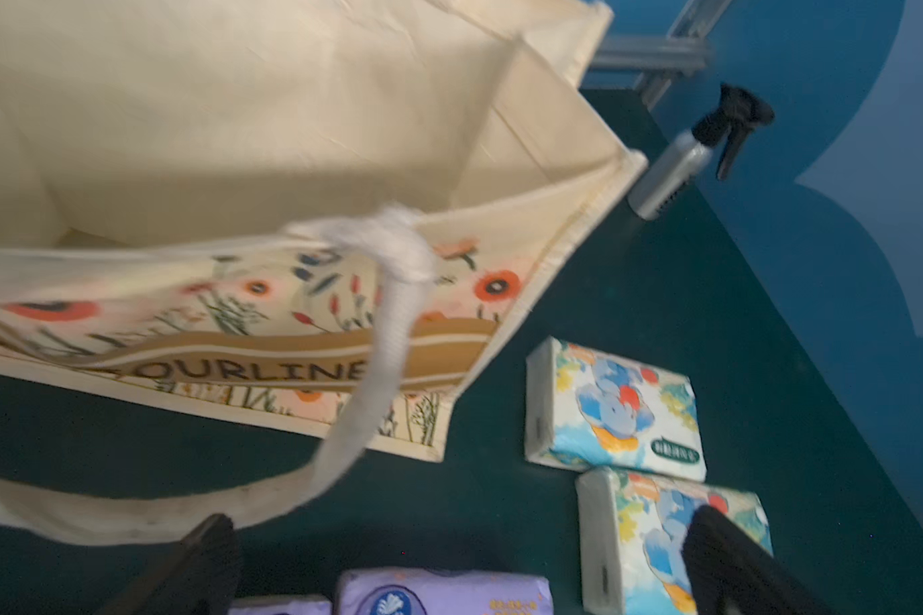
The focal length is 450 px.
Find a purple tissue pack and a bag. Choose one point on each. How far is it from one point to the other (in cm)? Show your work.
Purple tissue pack: at (382, 598), depth ≈ 26.1 cm
Bag: at (163, 53), depth ≈ 25.9 cm
Offset in the image plane ≈ 32.1 cm
Depth offset = 26.1 − 25.9 = 0.2 cm
Distance = √(offset in the image plane² + depth offset²) = √(32.1² + 0.2²) = 32.1 cm
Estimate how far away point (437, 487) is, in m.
0.352
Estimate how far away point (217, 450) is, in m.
0.319
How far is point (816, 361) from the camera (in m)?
0.544
